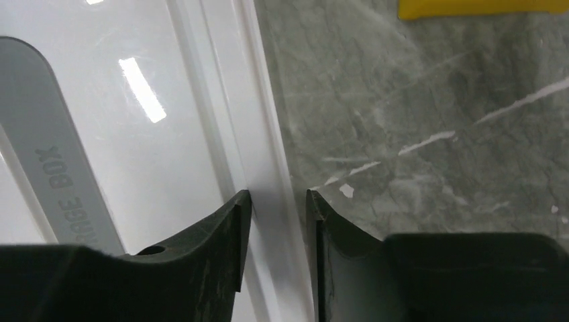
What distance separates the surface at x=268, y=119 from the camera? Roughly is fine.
I'd estimate 0.15 m.
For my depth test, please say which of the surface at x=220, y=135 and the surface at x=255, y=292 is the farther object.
I'd go with the surface at x=255, y=292.
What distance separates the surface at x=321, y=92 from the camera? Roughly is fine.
I'd say 0.15 m.
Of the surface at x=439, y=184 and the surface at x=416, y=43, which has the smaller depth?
The closer one is the surface at x=416, y=43.
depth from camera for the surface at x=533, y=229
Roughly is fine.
It's about 0.17 m away.
